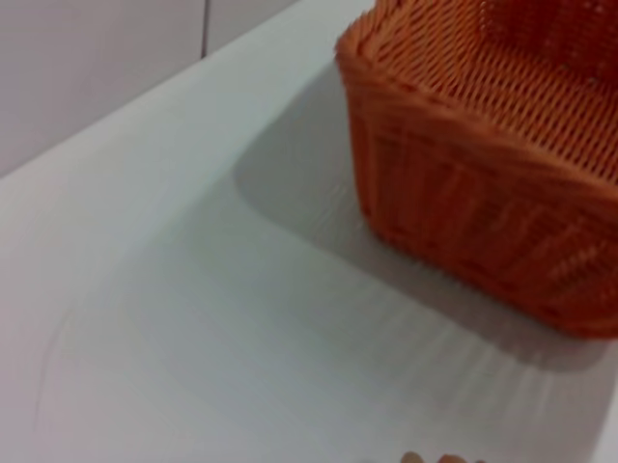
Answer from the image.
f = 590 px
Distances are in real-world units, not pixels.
From the spot at pixel <359, 53> to the spot at pixel <312, 179> it is 10.0 centimeters.
From the spot at pixel <463, 133> to the spot at pixel <234, 77> it is 19.5 centimeters.
From the spot at pixel <176, 86> to the spot at pixel <372, 182> it is 15.0 centimeters.
From the viewpoint of this photo, the spot at pixel <372, 182> is 25.8 centimeters away.
